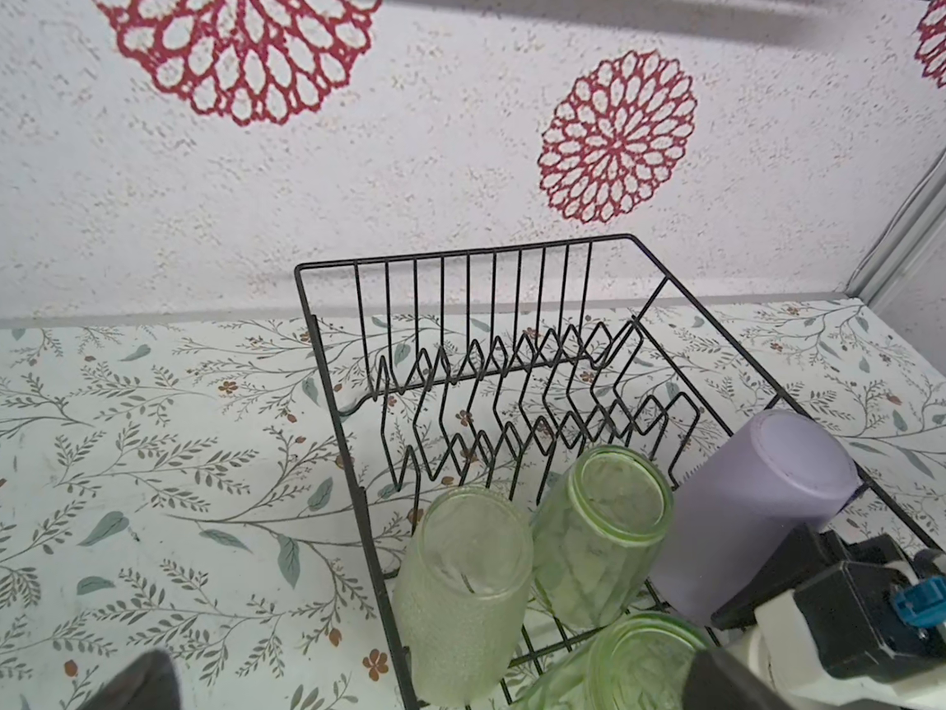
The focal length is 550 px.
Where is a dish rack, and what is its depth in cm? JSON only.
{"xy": [456, 362], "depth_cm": 55.6}
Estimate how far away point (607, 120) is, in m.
0.551
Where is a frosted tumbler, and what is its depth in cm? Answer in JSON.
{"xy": [462, 588], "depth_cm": 25.4}
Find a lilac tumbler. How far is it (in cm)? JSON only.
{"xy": [780, 478], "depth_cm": 30.3}
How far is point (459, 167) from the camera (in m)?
0.547
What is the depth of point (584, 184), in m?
0.596
